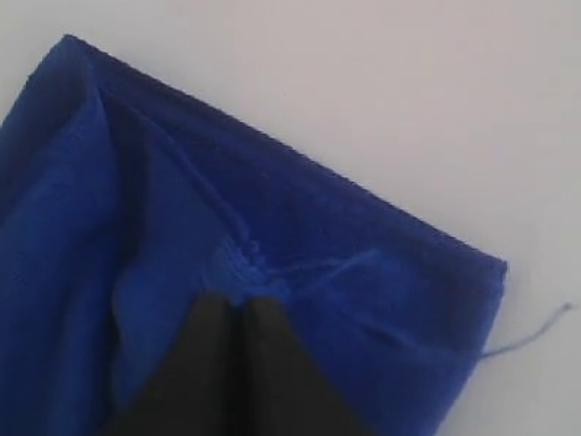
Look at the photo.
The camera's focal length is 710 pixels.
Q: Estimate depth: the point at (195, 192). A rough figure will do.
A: approx. 21 centimeters
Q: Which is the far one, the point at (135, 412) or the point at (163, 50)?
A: the point at (163, 50)
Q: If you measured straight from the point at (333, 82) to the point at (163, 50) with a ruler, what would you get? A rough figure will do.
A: approx. 6 centimeters
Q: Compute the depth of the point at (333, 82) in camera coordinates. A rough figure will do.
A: approx. 22 centimeters
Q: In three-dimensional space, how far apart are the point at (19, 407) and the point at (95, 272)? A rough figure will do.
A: approx. 4 centimeters
